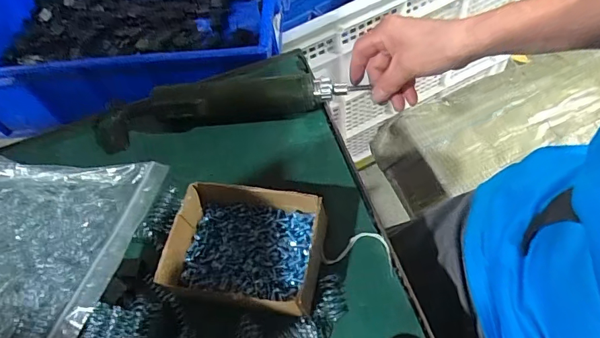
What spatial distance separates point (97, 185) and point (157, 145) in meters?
0.075

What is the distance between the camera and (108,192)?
0.437 m

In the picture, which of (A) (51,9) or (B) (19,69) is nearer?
(B) (19,69)

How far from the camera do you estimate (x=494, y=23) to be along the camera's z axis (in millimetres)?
400

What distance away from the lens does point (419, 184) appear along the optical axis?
2.041 ft

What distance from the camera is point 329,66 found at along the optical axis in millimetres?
837

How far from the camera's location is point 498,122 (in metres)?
0.631

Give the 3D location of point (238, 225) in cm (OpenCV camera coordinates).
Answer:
(-5.8, 5.4, 42.1)

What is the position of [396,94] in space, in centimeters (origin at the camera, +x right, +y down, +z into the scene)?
(10.1, -7.8, 46.8)

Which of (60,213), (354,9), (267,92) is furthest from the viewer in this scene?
(354,9)

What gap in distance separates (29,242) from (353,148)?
33.27 inches

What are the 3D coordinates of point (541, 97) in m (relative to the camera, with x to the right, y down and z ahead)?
(0.343, -0.101, 0.633)

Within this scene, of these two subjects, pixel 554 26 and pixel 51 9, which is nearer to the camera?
pixel 554 26

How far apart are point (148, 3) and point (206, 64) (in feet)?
0.872

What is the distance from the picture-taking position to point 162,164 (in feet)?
1.515

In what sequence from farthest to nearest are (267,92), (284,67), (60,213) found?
(284,67)
(267,92)
(60,213)

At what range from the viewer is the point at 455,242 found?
472 mm

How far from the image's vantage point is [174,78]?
54.3 cm

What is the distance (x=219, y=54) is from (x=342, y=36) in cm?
33.1

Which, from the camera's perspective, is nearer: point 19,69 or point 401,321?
point 401,321

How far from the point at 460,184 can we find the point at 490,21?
263 millimetres

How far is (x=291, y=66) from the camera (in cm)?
54.7

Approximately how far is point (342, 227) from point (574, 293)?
19.3cm
